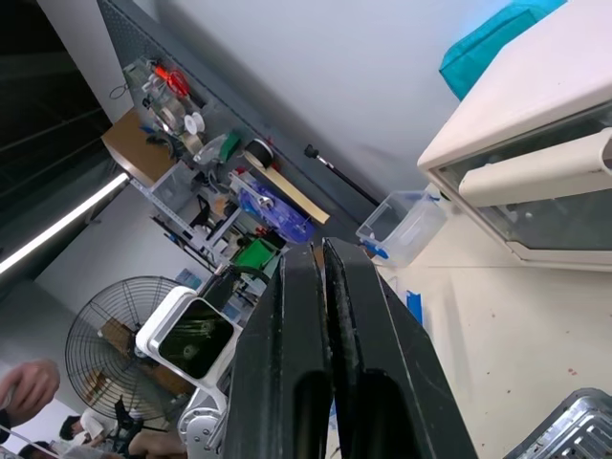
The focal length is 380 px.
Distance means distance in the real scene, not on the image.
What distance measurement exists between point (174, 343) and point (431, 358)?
0.203 metres

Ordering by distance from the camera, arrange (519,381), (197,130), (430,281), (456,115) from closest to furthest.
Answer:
1. (519,381)
2. (456,115)
3. (430,281)
4. (197,130)

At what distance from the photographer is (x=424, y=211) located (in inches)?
27.67

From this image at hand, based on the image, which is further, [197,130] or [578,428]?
[197,130]

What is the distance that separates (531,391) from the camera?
32.9 cm

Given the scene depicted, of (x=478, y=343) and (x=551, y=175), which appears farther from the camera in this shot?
(x=478, y=343)

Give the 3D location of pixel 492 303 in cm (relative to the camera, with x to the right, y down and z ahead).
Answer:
(23.4, 9.2, 45.5)

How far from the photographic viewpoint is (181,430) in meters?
0.299

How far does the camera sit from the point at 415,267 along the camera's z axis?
70.2cm

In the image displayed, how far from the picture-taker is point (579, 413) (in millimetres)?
277

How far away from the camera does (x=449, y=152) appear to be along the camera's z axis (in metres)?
0.358

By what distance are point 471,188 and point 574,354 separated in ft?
0.555

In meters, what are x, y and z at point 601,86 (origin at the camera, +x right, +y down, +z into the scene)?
(0.165, -0.078, 0.205)

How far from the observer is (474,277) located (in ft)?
1.705

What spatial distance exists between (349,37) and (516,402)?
0.853 metres

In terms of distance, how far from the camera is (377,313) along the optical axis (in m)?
0.067

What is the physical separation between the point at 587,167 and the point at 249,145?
1.246 m

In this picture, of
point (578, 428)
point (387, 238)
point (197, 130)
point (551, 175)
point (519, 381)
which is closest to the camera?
point (551, 175)

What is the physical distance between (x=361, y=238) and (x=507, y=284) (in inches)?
14.92

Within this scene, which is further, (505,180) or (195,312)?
(505,180)

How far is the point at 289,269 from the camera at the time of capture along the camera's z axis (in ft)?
0.254

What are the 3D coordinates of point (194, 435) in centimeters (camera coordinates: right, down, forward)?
(-8.1, 16.1, 29.2)

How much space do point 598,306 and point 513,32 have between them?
47.9 centimetres
